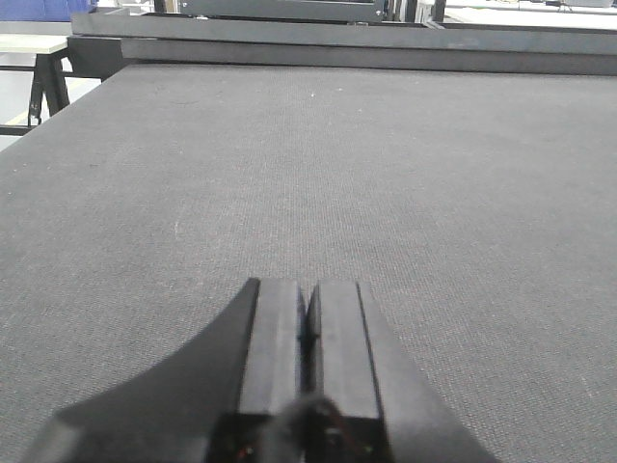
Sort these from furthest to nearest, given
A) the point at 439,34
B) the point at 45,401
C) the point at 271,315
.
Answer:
the point at 439,34
the point at 45,401
the point at 271,315

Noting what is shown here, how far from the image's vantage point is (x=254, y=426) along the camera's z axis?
0.070 meters

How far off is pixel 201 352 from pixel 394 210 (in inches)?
14.33

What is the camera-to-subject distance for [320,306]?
0.333ft

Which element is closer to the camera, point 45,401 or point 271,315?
point 271,315

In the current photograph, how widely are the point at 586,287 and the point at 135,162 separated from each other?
1.393ft

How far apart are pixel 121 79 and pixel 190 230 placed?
57.9cm

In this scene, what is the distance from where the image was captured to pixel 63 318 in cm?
28.7

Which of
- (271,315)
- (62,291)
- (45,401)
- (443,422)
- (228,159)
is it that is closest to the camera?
(443,422)

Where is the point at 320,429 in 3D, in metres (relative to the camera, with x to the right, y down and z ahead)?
(0.004, 0.033, 0.073)

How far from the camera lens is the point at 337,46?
0.989 meters

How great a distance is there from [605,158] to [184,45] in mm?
764

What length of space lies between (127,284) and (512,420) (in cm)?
24.1

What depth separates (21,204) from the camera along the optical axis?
41.7cm

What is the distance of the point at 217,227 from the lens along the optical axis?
1.288ft

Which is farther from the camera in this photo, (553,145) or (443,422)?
(553,145)

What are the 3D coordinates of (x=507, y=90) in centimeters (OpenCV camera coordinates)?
(38.0, -21.8, 86.7)

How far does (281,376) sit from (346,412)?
0.012 m

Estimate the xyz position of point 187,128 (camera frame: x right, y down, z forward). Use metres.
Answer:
(-0.141, -0.105, 0.613)

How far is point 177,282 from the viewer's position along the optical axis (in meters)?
0.323

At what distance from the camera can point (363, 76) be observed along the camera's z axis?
0.932m

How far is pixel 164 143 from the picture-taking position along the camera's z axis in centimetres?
56.2

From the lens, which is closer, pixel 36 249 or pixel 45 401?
pixel 45 401
